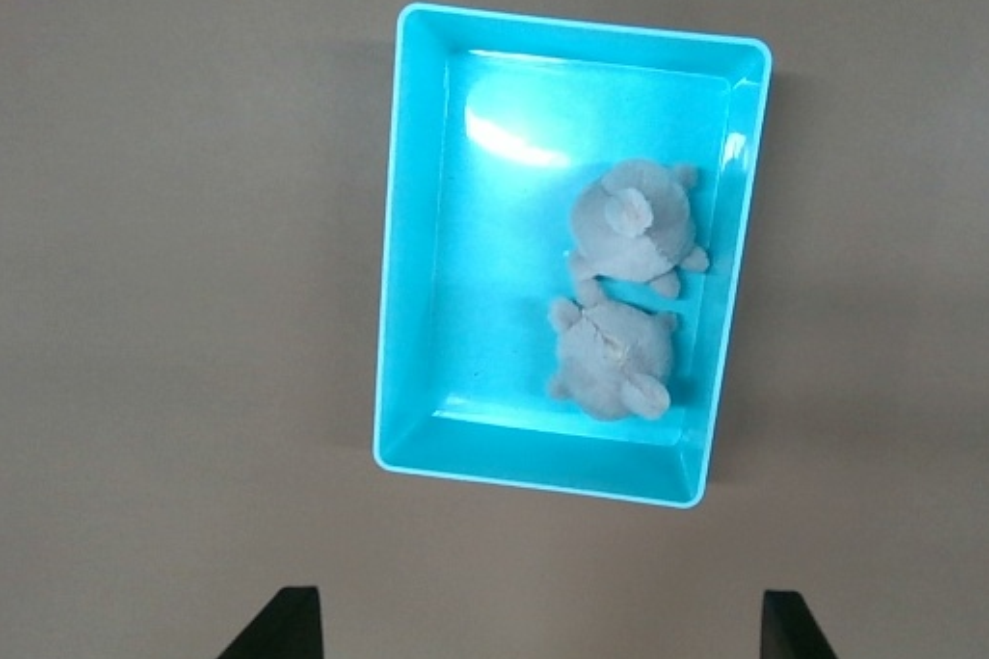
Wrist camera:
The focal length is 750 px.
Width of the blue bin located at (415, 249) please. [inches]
Approx. 9.7 in
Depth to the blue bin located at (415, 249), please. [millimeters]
Approx. 561 mm
